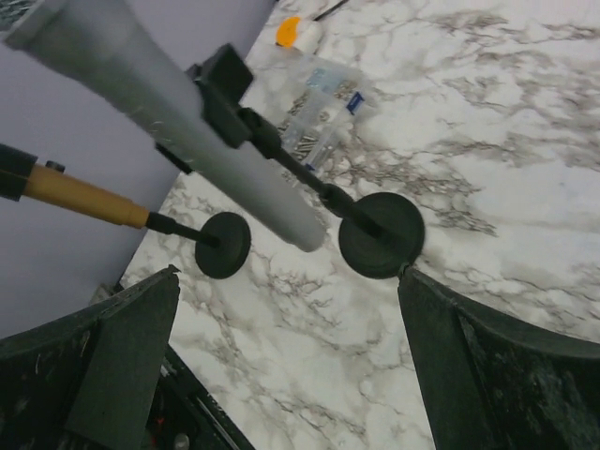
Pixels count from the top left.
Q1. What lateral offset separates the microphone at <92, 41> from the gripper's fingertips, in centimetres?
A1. I'd say 7.1 cm left.

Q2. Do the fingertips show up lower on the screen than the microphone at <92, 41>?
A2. Yes.

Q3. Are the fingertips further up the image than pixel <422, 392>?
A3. Yes.

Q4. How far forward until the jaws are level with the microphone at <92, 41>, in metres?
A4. About 0.059 m.

